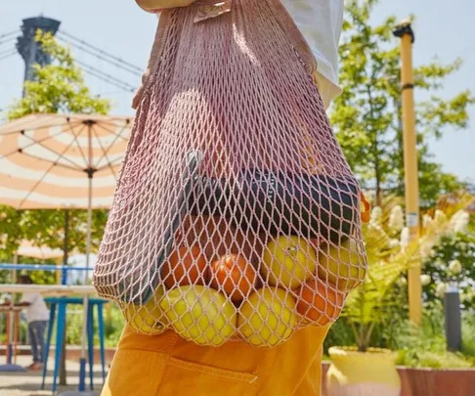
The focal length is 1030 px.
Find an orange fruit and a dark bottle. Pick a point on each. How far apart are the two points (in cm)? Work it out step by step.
Orange fruit: at (234, 277), depth ≈ 134.1 cm
Dark bottle: at (281, 203), depth ≈ 134.2 cm
Offset across the image ≈ 11.4 cm
Depth offset = 134.2 − 134.1 = 0.1 cm
Straight-line distance = √(offset across the image² + depth offset²) = √(11.4² + 0.1²) = 11.4 cm
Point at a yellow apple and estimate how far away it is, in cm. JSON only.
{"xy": [200, 314], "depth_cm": 132.2}
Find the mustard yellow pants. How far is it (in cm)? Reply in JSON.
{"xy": [214, 368], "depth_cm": 146.2}
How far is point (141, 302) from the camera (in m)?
1.332
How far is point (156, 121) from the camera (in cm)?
149.1
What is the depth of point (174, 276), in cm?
135.5
